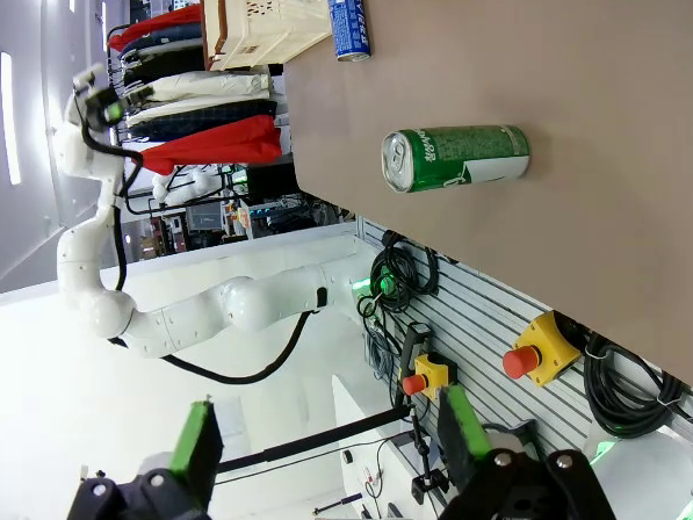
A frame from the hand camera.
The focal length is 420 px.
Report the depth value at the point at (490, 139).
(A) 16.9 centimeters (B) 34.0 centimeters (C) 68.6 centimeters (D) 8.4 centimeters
B
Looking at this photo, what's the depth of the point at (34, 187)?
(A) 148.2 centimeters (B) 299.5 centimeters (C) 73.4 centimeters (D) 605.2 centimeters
B
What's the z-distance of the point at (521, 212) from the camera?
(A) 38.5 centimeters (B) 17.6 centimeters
A
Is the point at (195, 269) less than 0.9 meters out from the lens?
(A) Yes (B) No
B
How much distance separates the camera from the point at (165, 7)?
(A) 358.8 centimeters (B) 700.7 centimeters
B
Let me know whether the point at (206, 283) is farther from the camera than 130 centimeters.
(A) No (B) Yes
B
